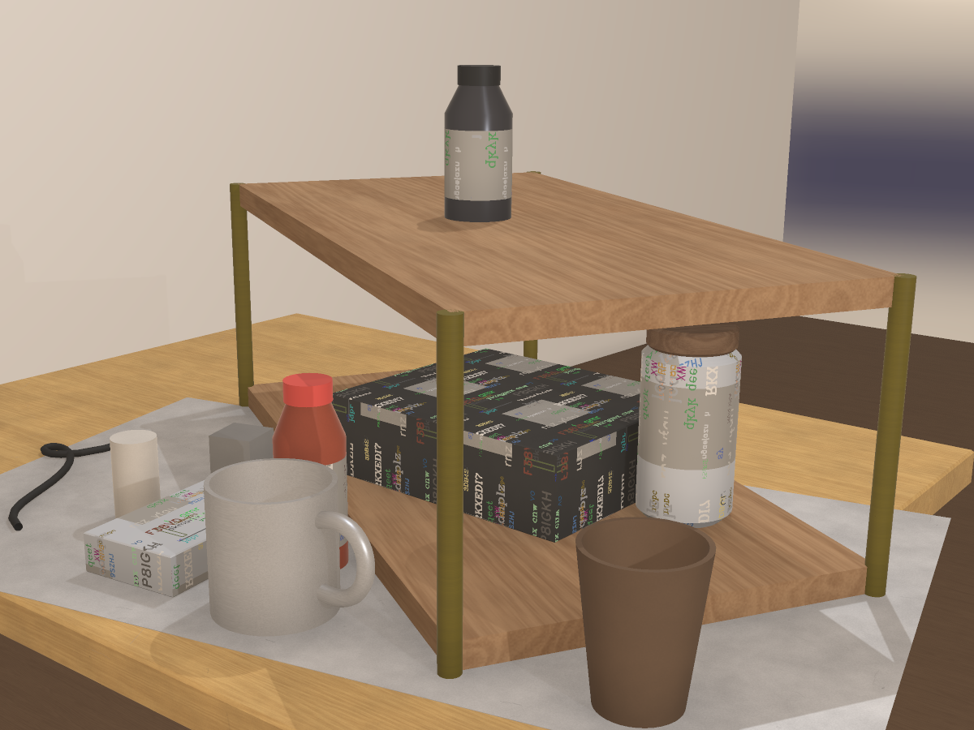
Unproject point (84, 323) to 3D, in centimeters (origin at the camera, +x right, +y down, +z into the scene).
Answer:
(-98.8, -10.3, 316.1)

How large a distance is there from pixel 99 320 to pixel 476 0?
1579 millimetres

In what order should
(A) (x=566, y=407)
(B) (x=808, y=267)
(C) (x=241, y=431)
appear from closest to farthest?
(B) (x=808, y=267)
(A) (x=566, y=407)
(C) (x=241, y=431)

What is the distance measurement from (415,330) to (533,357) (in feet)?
9.29

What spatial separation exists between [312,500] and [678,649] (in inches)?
8.51

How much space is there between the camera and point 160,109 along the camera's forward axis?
10.530ft

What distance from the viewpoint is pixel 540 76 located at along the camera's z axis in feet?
13.96

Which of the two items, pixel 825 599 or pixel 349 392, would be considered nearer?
pixel 825 599

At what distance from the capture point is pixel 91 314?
3171 millimetres

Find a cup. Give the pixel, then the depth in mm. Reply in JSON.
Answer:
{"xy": [642, 615], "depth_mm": 601}

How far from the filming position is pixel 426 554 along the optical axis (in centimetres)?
78.0

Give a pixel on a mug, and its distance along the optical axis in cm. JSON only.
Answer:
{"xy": [279, 547], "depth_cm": 70.0}

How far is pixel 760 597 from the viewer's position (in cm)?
74.3

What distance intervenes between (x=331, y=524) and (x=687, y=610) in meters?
0.20

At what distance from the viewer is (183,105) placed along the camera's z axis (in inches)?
128.26

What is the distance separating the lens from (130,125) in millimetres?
3155

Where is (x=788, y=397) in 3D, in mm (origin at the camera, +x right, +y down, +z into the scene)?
(1009, 110, 4314)

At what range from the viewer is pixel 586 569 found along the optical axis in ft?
2.01

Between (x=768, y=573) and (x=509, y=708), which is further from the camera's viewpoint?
(x=768, y=573)
